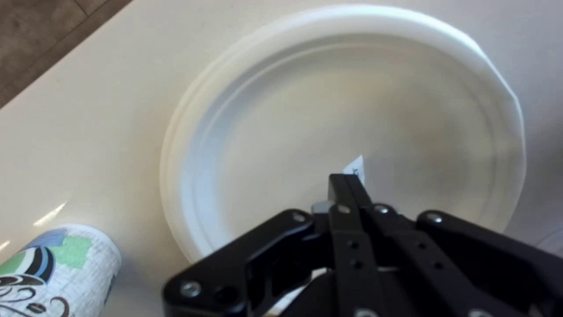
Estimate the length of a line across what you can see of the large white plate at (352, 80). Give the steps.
True size ~ 19.8 cm
Edges: (164, 143), (519, 108)
Size in pixels = sqrt((519 - 164)**2 + (143 - 108)**2) = 357 px
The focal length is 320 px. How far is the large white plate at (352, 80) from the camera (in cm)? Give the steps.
Distance from the camera = focal length * true size / size in pixels = 320 * 19.8 / 357 = 17.7 cm
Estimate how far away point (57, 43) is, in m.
1.022
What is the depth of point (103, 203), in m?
0.218
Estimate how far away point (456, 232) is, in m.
0.111
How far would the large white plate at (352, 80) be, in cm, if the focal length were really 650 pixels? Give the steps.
Distance from the camera = focal length * true size / size in pixels = 650 * 19.8 / 357 = 36.1 cm
